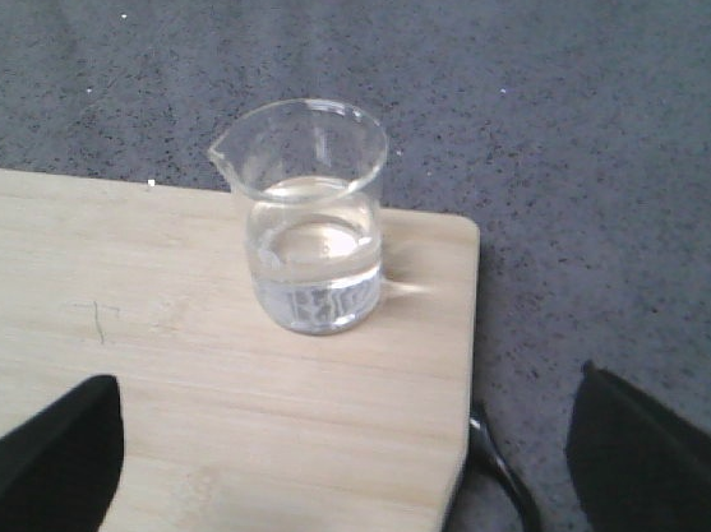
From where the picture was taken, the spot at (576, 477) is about 10 cm away.
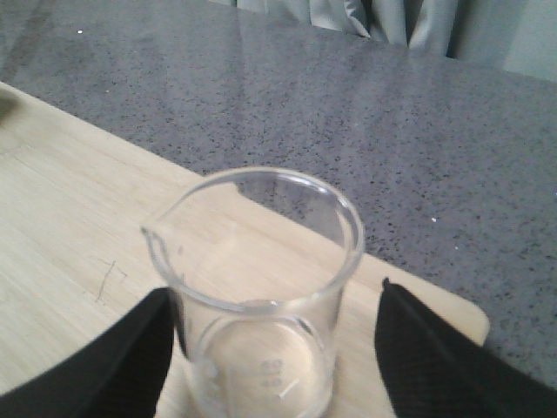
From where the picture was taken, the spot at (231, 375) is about 13 cm away.
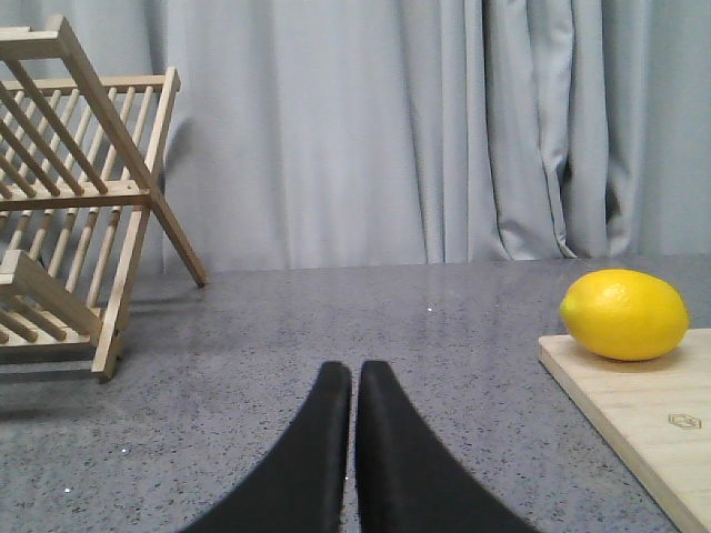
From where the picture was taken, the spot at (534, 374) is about 42 cm away.
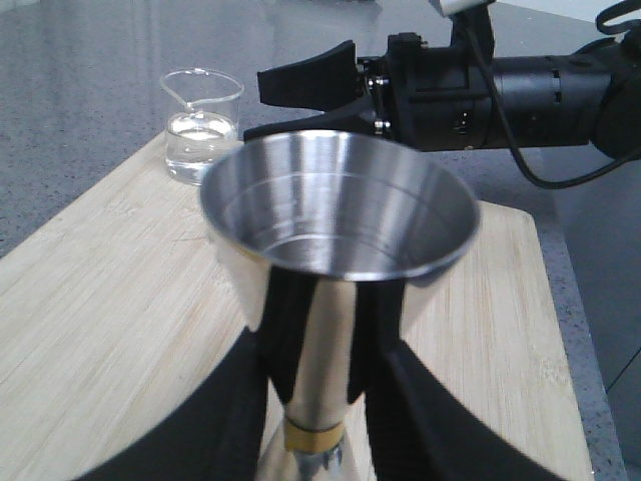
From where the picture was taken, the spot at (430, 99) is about 29 cm away.
